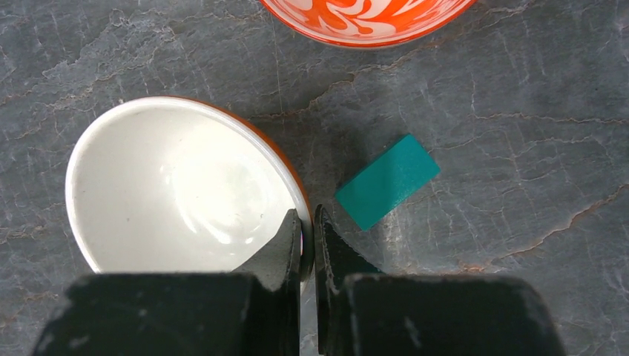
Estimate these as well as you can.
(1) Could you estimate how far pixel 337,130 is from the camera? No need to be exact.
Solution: approx. 7 inches
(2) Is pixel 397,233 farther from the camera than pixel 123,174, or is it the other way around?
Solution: pixel 397,233
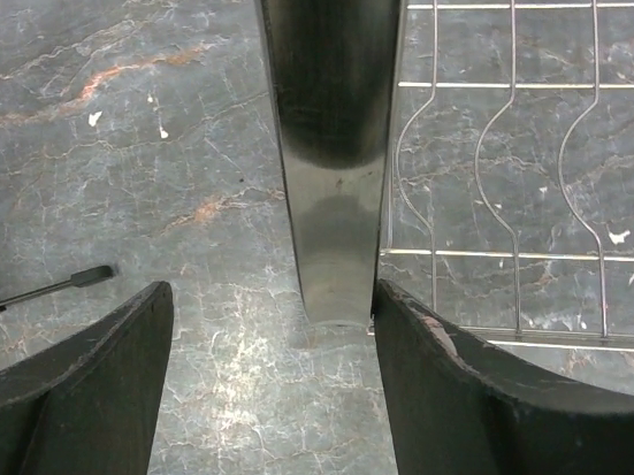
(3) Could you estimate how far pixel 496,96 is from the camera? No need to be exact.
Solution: approx. 12 inches
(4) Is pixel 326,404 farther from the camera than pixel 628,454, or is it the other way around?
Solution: pixel 326,404
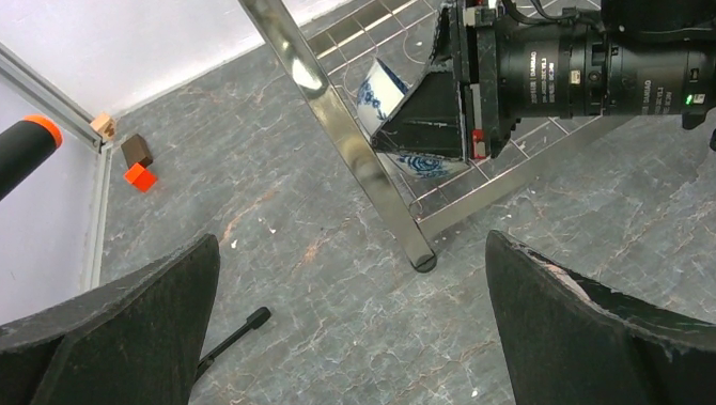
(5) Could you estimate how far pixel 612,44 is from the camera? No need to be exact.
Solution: approx. 9 inches
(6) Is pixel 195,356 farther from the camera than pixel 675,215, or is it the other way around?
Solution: pixel 675,215
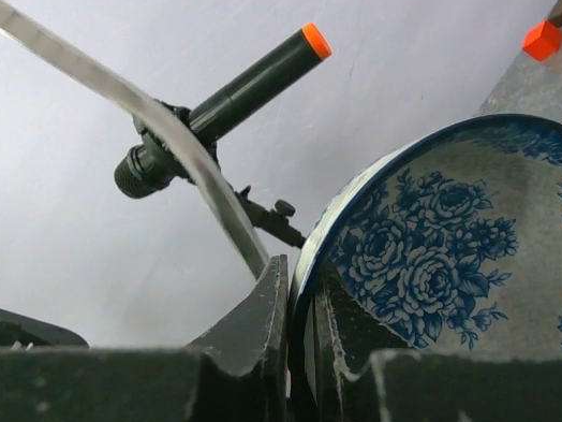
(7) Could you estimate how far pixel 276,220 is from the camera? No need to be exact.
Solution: approx. 18 inches
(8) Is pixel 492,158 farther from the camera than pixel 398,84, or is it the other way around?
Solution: pixel 398,84
